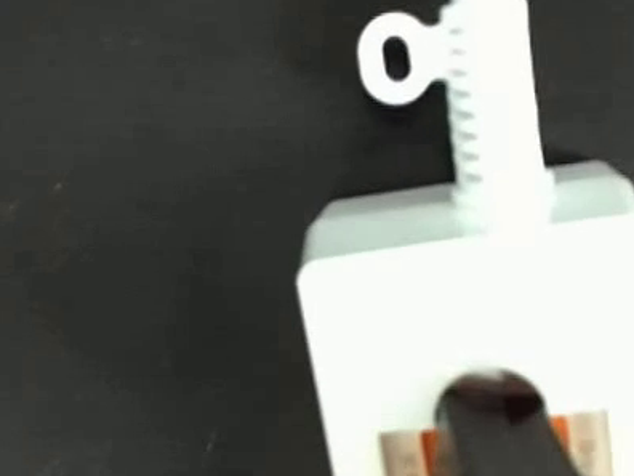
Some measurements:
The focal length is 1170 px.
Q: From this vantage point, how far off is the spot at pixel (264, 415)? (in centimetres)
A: 21.7 cm
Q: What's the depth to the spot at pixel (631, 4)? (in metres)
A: 0.191 m
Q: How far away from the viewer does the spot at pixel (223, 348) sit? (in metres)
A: 0.214 m
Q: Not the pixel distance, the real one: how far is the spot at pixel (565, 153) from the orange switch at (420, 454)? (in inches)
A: 2.3 in
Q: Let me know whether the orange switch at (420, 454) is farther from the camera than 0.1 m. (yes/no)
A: yes
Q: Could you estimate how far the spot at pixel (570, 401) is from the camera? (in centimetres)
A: 17.1 cm
